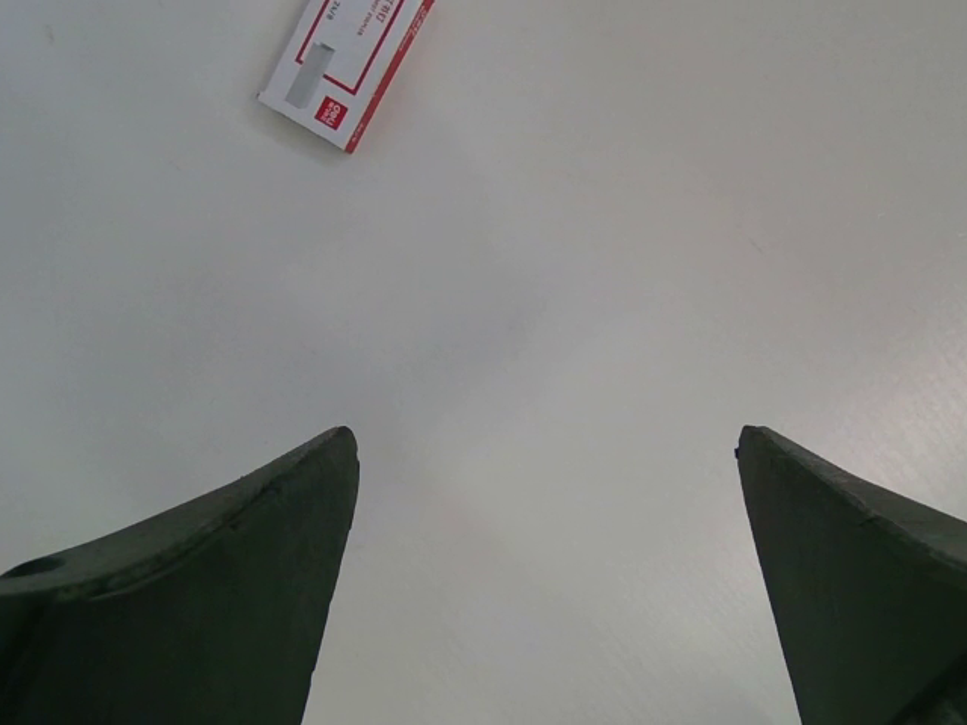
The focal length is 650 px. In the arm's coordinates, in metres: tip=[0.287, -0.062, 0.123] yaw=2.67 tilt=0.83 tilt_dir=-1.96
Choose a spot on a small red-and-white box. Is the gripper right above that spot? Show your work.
Small red-and-white box: at (352, 37)
Where the gripper would land: (575, 394)
Gap right in the picture: about -0.084 m
Gap up in the picture: about 0.139 m
Picture right, in the arm's axes = (cos(yaw), sin(yaw)) = (cos(2.67), sin(2.67)) = (-0.891, 0.454)
Picture up, in the arm's axes = (-sin(yaw), cos(yaw)) = (-0.454, -0.891)
Move = gap right * picture right + gap up * picture up = -0.084 * (-0.891, 0.454) + 0.139 * (-0.454, -0.891) = (0.012, -0.162) m
Goal = tip + move = (0.287, -0.062) + (0.012, -0.162) = (0.299, -0.224) m
Distance to move = sqrt(0.012^2 + (-0.162)^2) = 0.162 m
Lined up (within 0.02 m)? 0.162 >= 0.02, so no
